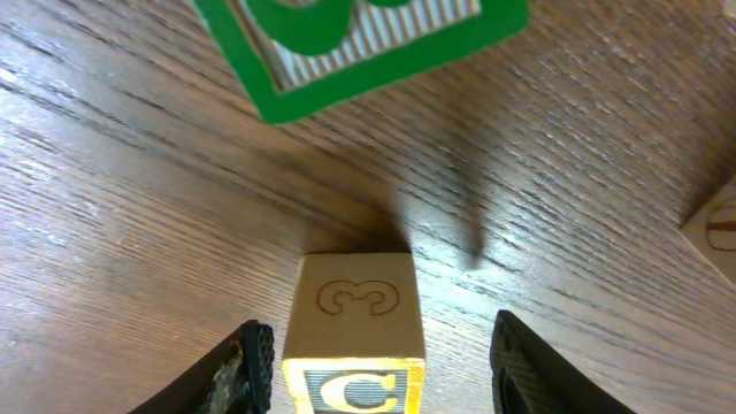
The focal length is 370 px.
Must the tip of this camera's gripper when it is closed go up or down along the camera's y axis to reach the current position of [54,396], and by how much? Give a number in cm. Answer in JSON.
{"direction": "down", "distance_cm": 4.2}

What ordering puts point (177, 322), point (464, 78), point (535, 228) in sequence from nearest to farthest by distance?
point (464, 78) → point (535, 228) → point (177, 322)

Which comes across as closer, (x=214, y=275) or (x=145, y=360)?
(x=214, y=275)

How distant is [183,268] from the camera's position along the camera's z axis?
102mm

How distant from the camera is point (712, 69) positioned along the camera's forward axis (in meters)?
0.07

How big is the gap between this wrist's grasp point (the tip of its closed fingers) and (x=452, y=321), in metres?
0.03

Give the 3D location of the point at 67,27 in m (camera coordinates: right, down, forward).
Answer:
(-0.052, -0.032, 0.064)

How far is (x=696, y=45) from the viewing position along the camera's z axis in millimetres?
65

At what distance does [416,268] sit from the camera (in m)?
0.10

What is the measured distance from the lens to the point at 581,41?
0.214 feet

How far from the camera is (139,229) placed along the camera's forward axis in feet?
0.30

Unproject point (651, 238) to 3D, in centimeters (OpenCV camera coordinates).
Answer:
(7.1, 0.8, 9.3)

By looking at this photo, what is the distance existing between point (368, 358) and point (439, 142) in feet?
0.15

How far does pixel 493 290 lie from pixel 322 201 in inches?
2.20

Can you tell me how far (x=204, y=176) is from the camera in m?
0.08

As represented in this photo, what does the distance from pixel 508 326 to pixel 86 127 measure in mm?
103

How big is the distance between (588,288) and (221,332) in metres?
0.11

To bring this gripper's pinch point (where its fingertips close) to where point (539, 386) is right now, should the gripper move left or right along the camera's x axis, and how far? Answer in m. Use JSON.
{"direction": "right", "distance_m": 0.034}

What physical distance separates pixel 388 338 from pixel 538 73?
0.06 meters

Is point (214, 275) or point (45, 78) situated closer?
point (45, 78)

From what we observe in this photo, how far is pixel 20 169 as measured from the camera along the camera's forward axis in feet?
0.27

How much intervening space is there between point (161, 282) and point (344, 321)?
2.35 inches

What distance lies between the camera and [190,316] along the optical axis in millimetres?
115

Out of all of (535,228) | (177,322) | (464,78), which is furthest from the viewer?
(177,322)

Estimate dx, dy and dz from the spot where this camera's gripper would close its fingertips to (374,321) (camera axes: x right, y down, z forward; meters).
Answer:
(0.002, -0.010, -0.016)

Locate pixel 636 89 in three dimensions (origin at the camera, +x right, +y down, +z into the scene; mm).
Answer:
(51, -23, 70)

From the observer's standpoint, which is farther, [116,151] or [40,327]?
[40,327]
